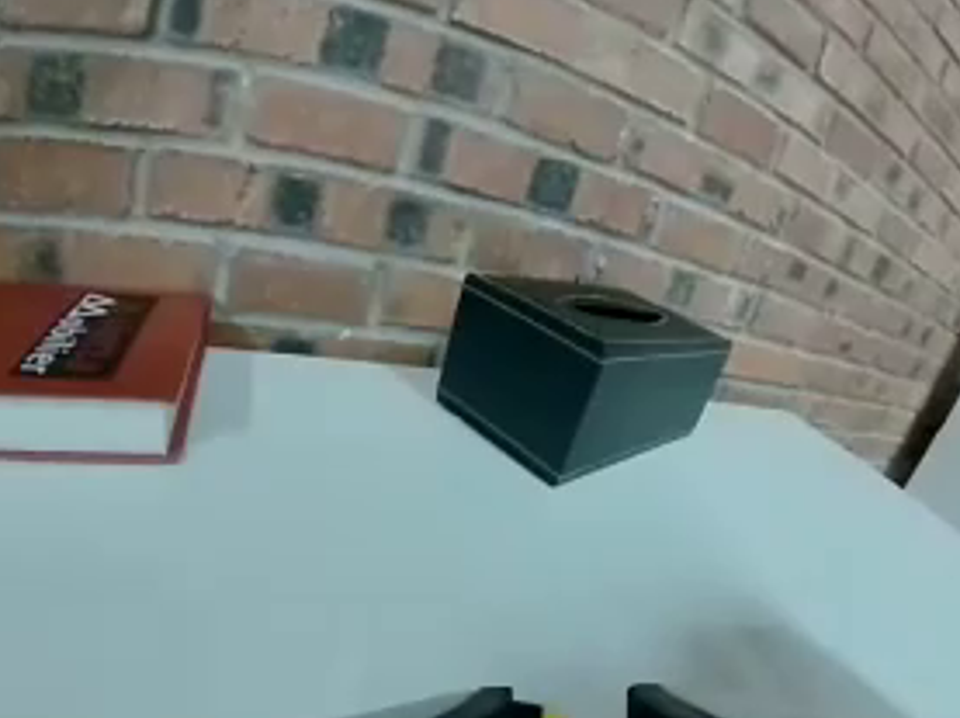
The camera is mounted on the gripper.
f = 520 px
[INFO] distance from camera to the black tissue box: 29.1 centimetres.
